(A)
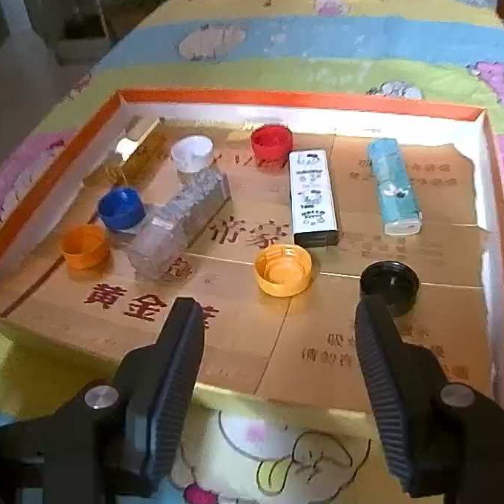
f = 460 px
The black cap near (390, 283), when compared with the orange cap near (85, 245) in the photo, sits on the right.
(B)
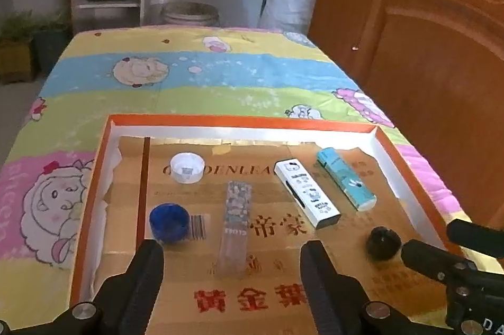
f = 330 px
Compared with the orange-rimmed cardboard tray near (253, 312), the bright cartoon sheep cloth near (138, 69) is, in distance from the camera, farther.
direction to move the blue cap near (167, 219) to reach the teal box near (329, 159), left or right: right
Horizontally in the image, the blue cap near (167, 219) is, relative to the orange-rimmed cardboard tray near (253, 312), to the left.
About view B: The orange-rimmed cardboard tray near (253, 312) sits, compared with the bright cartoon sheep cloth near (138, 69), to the right in the photo.
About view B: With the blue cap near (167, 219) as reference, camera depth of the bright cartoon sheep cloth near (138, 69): farther.
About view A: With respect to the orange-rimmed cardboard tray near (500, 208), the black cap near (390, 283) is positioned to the left in the frame.
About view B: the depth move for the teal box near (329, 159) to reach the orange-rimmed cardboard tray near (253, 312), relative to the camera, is closer
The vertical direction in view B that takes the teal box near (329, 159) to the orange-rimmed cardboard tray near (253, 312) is down.
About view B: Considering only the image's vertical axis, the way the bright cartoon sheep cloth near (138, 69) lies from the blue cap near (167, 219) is up.
